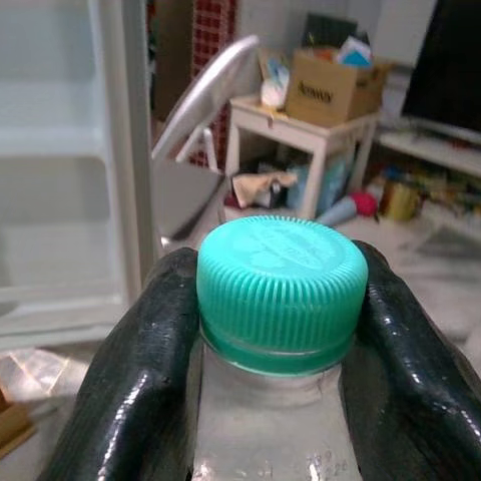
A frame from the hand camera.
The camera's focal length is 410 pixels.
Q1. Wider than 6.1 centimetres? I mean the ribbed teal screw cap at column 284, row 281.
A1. No.

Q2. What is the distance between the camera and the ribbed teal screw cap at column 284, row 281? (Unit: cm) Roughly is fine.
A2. Approximately 6 centimetres.

